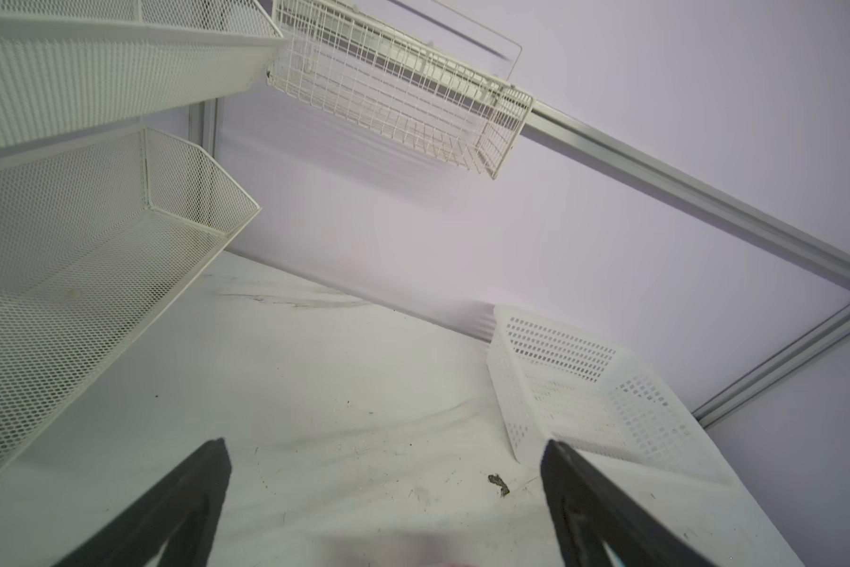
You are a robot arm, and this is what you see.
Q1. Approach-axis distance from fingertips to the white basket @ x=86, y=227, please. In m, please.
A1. 0.247 meters or so.

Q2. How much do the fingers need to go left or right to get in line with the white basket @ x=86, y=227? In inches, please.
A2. Approximately 11.7 inches left.

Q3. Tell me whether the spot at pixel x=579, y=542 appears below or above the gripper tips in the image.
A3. In the image, the spot at pixel x=579, y=542 is below the gripper tips.

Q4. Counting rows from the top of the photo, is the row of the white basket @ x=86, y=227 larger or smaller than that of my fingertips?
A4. The row number is smaller for the white basket @ x=86, y=227.

